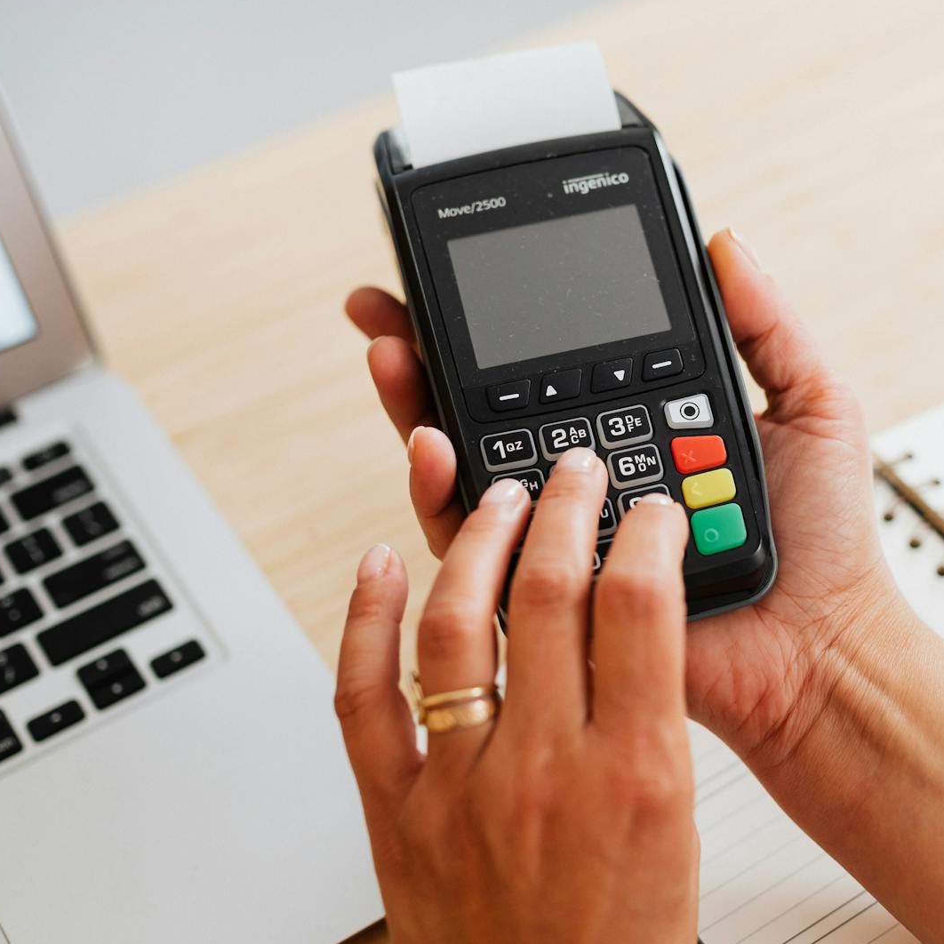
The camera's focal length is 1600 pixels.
gripper aperture needed for the black payment terminal at column 586, row 335 (mm)? Answer in JSON.
Answer:
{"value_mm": 86}
Can you estimate how long the white receipt paper at column 503, row 101 is (mm)? Answer in JSON.
Answer:
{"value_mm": 59}
In the actual world, the black keyboard key at column 104, row 622 is how far from the black payment terminal at column 586, row 335 (mm)? Answer in JSON.
Answer:
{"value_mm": 159}
Need to know how long the black keyboard key at column 104, row 622 is before moving on. Answer in mm. Answer in JSON.
Answer:
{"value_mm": 38}
